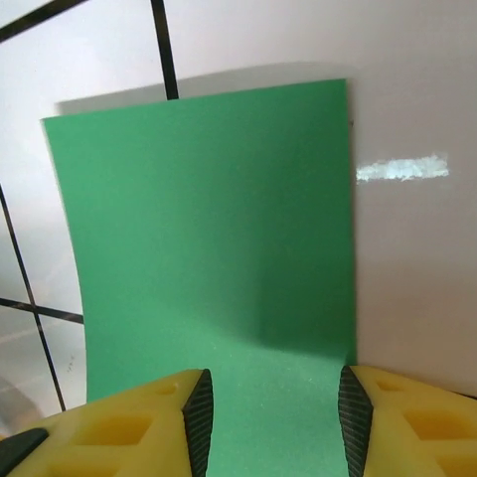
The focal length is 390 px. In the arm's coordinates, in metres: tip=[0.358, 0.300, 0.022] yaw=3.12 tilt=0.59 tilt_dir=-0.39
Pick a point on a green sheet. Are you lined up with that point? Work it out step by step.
Green sheet: at (210, 204)
Where the gripper would land: (295, 368)
Gap right in the picture ~ -0.023 m
Gap up in the picture ~ 0.042 m
Picture right, in the arm's axes = (cos(yaw), sin(yaw)) = (cos(3.12), sin(3.12)) = (-1.000, 0.022)
Picture up, in the arm's axes = (-sin(yaw), cos(yaw)) = (-0.022, -1.000)
Move = gap right * picture right + gap up * picture up = -0.023 * (-1.000, 0.022) + 0.042 * (-0.022, -1.000) = (0.022, -0.043) m
New position = tip + move = (0.358, 0.300) + (0.022, -0.043) = (0.380, 0.257) m
Length of the move = sqrt(0.022**2 + (-0.043)**2) = 0.048 m
Lined up (within 0.02 m)? 0.048 >= 0.02, so no
